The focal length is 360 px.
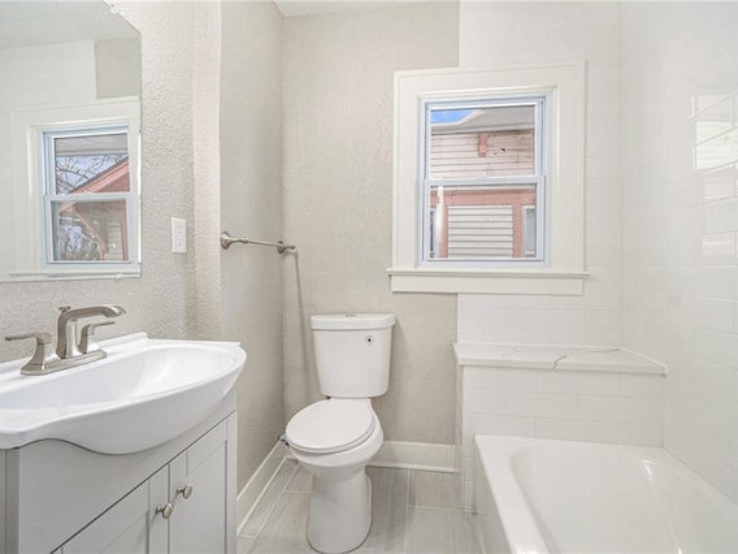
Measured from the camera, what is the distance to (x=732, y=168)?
3.61 ft

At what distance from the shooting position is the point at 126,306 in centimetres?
108

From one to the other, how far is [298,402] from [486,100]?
6.38 feet

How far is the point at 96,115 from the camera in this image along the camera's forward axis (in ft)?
3.29

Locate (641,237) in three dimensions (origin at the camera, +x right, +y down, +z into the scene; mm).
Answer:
(1209, -177, 1605)

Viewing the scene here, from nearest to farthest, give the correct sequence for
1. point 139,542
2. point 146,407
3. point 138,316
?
1. point 146,407
2. point 139,542
3. point 138,316

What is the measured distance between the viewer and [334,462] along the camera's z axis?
1.25m

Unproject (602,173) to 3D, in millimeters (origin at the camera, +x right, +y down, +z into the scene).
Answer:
(1149, -510, 1777)

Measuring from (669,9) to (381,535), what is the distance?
2.34 m

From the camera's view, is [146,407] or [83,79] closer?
[146,407]

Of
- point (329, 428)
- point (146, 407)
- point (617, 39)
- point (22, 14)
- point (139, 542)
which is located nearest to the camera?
point (146, 407)

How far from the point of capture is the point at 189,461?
81 cm

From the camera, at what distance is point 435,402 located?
1919 mm

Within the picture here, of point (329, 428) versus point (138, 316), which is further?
point (329, 428)

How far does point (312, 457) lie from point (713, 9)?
78.6 inches

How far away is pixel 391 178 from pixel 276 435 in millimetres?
1505

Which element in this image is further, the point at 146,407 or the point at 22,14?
the point at 22,14

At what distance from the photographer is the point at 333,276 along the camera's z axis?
197cm

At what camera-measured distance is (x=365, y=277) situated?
6.39 feet

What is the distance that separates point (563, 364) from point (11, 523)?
1.67 m

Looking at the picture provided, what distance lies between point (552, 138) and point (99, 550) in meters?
2.20

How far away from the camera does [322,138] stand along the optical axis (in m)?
1.96

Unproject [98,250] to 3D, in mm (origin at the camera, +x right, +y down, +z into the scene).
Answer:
(-772, -76, 999)
